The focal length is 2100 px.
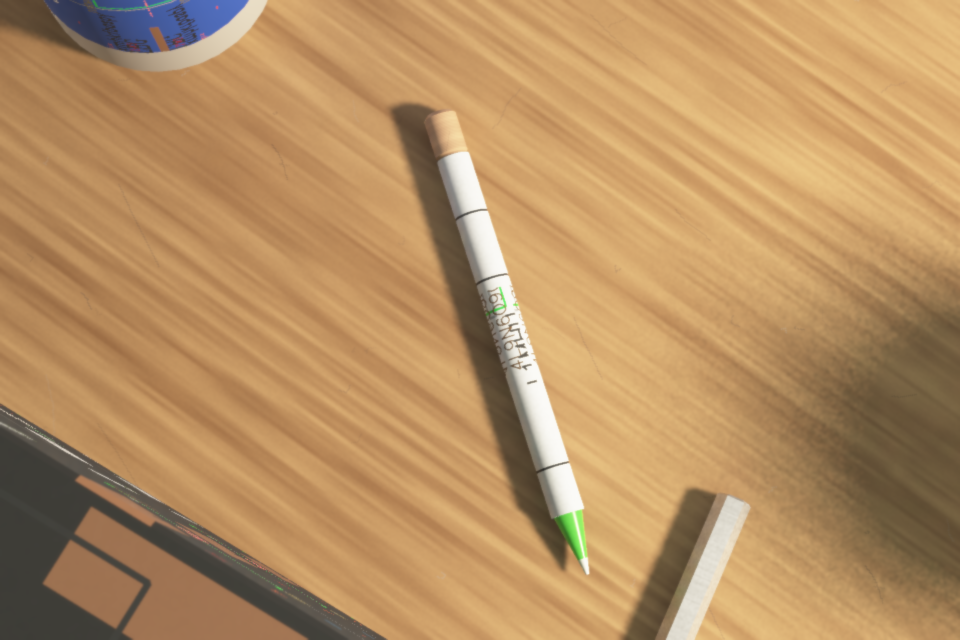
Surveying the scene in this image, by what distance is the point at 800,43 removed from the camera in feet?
1.590

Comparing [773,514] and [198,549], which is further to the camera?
[773,514]

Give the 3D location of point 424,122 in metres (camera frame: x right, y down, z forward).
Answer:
(-0.013, -0.045, 0.477)

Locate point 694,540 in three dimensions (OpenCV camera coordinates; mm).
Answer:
(47, 49, 466)

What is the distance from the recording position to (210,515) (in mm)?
467

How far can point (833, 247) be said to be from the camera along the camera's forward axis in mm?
477

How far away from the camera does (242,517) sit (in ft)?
1.531

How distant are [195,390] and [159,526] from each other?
0.232 meters

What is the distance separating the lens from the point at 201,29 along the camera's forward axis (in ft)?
1.518

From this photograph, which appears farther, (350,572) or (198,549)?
(350,572)

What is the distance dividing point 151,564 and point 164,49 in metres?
0.246

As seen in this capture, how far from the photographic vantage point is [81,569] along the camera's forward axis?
9.43 inches

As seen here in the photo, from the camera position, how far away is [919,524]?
0.467 m

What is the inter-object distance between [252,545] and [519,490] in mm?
60

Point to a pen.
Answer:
(508, 329)

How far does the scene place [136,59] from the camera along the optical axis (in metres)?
0.474

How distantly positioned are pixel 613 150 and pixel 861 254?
61 millimetres
